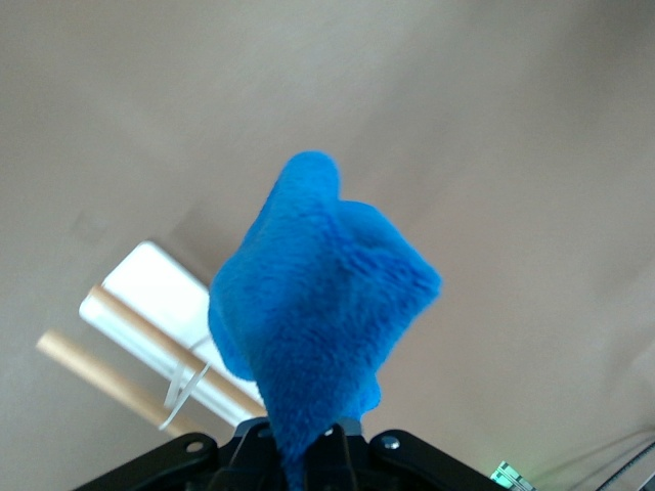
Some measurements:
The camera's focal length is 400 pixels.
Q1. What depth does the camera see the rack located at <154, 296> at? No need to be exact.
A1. That's 44 centimetres.

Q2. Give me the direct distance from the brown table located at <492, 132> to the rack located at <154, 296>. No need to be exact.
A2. It's about 45 centimetres.

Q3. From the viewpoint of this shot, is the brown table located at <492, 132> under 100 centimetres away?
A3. yes

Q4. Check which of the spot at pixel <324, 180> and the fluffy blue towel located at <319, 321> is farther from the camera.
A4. The spot at pixel <324, 180>, I'd say.

